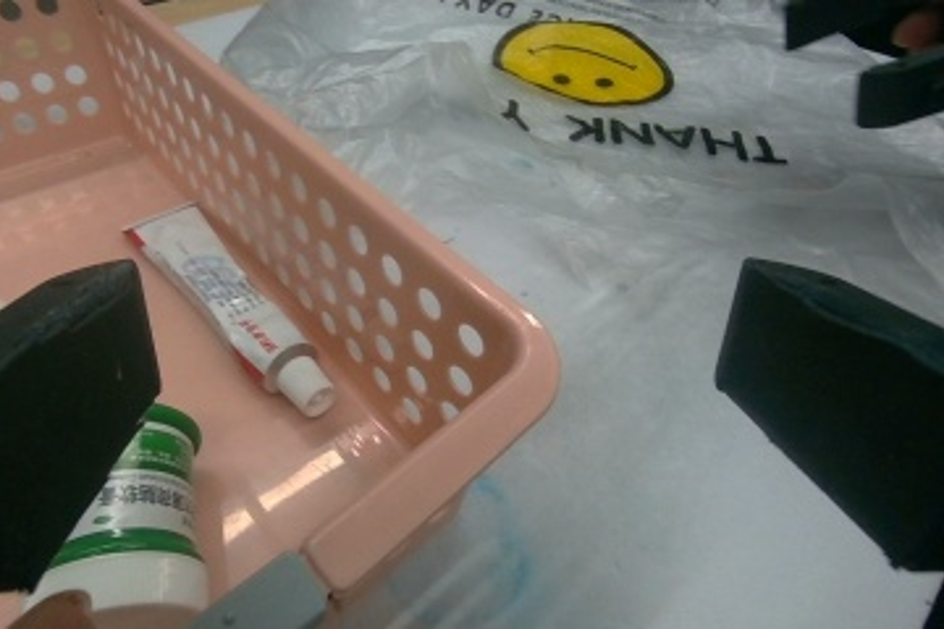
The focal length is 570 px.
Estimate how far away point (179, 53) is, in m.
0.203
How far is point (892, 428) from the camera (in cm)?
5.9
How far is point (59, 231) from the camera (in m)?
0.251
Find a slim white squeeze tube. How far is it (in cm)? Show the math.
Pixel: (226, 307)
Edges: (216, 330), (260, 292)
Size in the image = sqrt((260 - 216)^2 + (330 - 292)^2) = 58 px
Physical size ≈ 2.1 cm
Depth = focal length * physical size / size in the image = 570 * 2.1 / 58 = 20.6 cm
